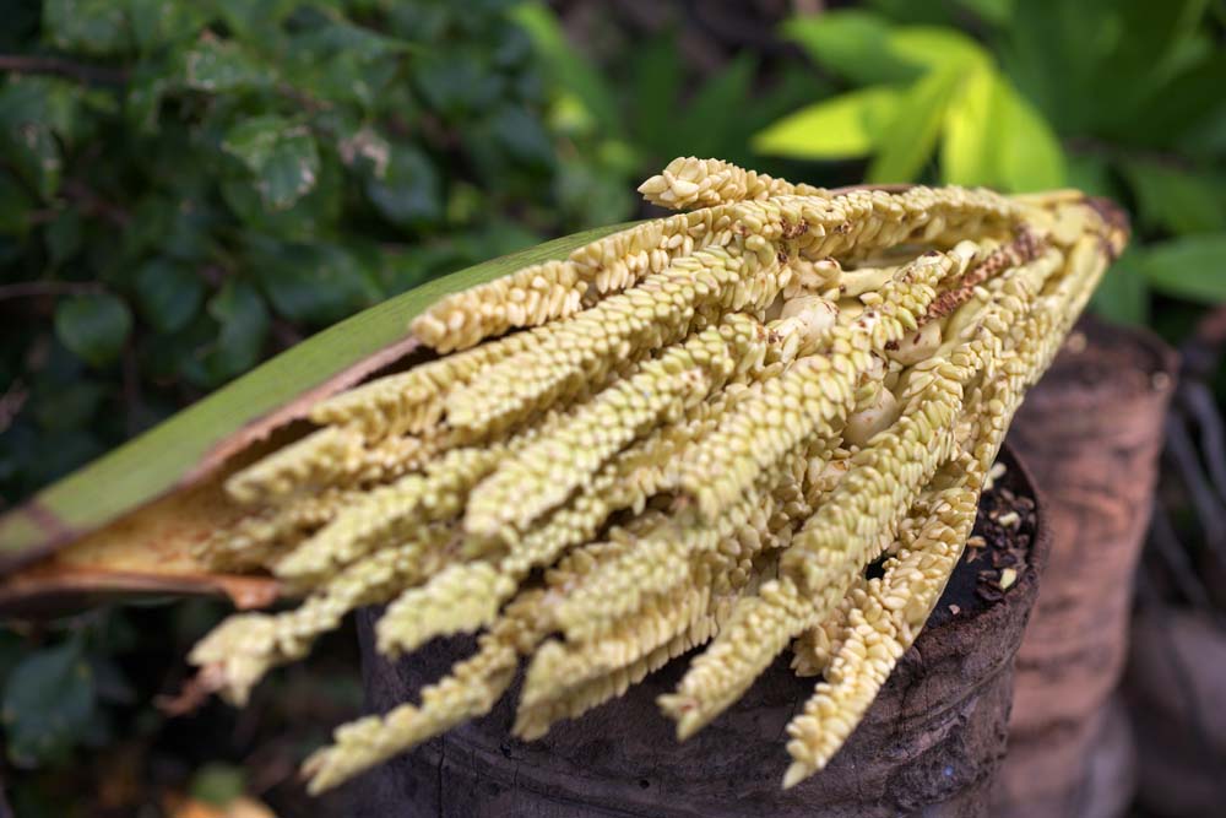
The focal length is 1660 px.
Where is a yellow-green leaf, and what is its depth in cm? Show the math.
Position in the image: (833, 126)
Edges: (755, 150), (900, 103)
Size in the image = sqrt((900 - 755)^2 + (150 - 103)^2) = 152 px
Actual size: about 9.0 cm
Depth = focal length * actual size / size in the image = 1660 * 9.0 / 152 = 98.3 cm
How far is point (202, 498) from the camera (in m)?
0.475
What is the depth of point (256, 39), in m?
0.663
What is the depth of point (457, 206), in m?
0.827
